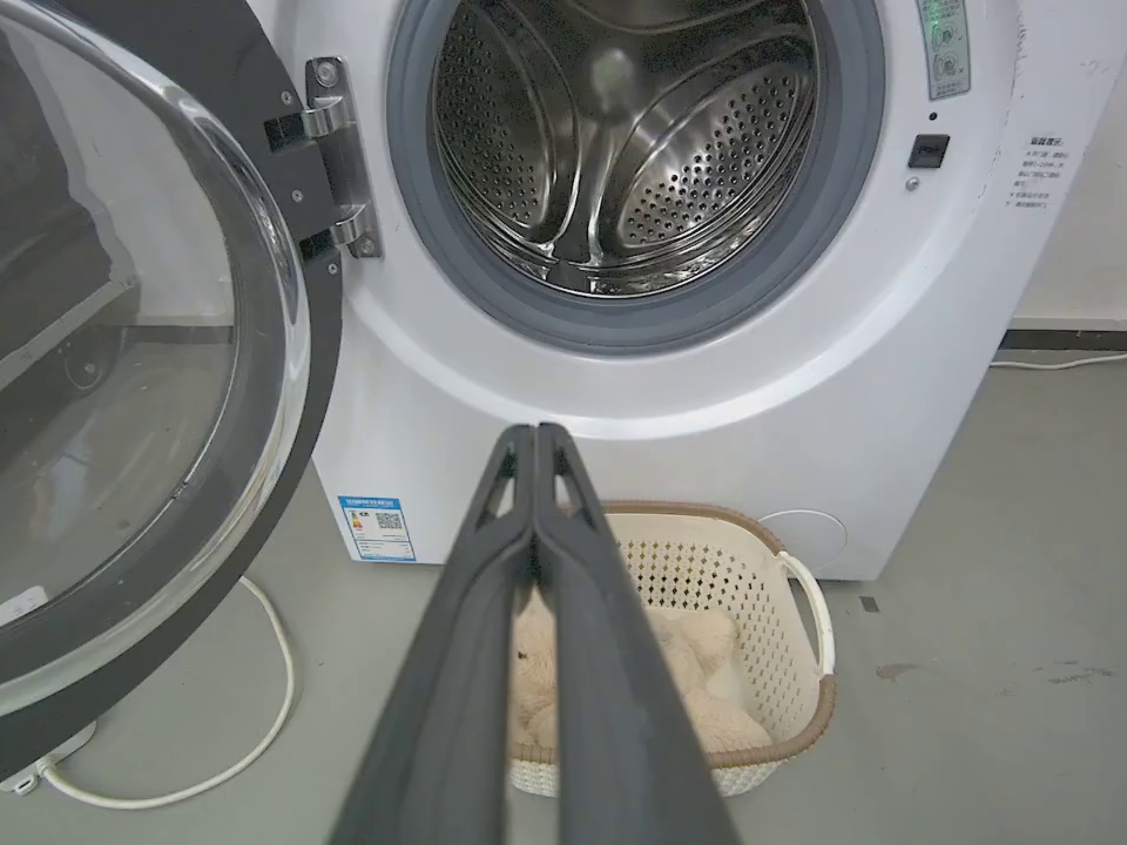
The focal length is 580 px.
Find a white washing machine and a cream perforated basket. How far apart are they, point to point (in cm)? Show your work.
White washing machine: pixel (855, 127), depth ≈ 37.9 cm
Cream perforated basket: pixel (709, 561), depth ≈ 59.3 cm
Gap across the image ≈ 35.0 cm
Depth gap = 59.3 - 37.9 = 21.4 cm
Straight-line distance = sqrt(gap across the image^2 + depth gap^2) = sqrt(35.0^2 + 21.4^2) = 41.0 cm
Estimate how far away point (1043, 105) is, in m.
0.343
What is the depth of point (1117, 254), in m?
0.918
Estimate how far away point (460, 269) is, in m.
0.468
